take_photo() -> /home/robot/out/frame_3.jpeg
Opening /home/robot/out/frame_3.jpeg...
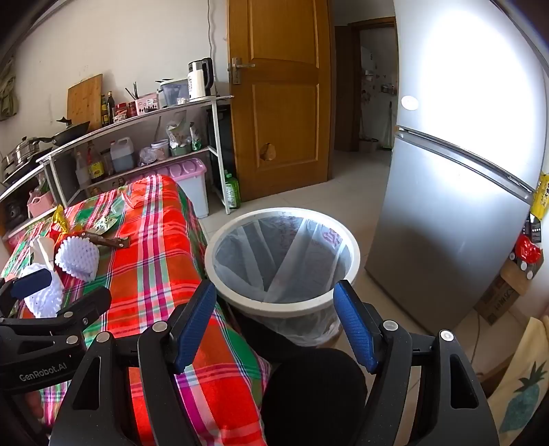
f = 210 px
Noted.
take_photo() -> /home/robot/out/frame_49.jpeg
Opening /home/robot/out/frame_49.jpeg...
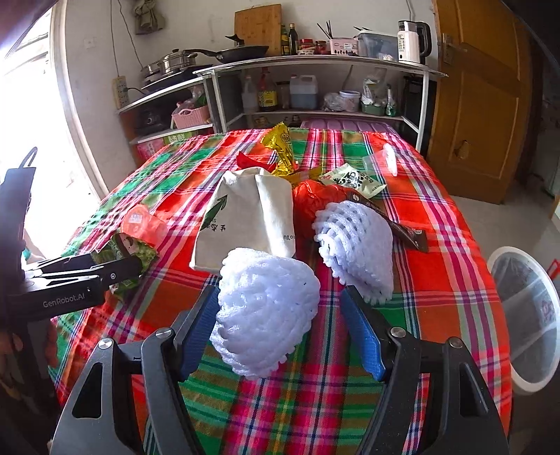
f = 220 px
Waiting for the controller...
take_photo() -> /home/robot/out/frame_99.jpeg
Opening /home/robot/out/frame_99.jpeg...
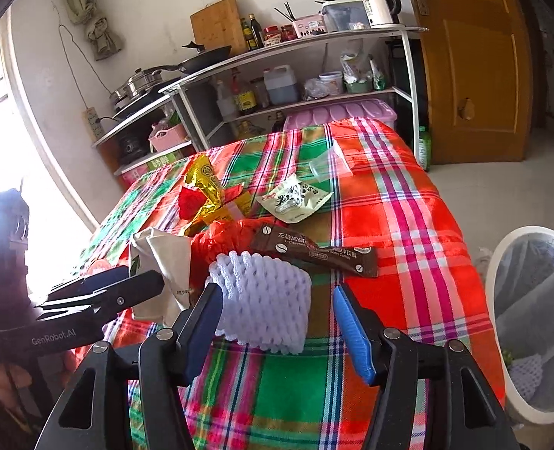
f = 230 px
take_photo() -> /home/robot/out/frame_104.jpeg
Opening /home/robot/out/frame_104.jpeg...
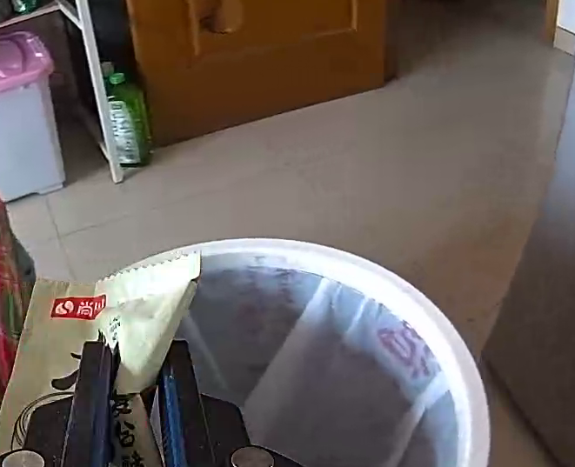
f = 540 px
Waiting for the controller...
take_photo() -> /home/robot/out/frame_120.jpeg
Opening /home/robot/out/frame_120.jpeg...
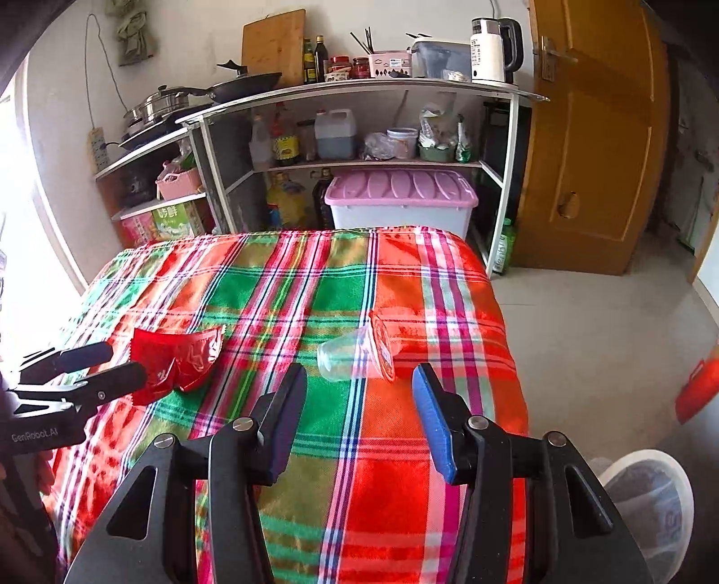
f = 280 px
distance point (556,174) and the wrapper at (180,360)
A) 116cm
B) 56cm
A)

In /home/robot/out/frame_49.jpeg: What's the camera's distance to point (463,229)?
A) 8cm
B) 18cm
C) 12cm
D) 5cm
B)

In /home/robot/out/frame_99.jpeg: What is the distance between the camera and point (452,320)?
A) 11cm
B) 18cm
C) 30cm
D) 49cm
A)

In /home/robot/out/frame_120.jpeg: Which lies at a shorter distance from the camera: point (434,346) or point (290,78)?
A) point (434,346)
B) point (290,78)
A)

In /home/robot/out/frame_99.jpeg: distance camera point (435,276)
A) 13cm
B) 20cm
A)

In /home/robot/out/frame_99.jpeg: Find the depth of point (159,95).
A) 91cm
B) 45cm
A)

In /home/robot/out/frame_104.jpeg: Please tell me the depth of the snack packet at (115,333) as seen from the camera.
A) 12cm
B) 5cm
A)

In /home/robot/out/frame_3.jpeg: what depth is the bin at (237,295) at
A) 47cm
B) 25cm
B)

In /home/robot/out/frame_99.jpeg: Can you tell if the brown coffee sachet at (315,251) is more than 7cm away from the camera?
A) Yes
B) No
A)

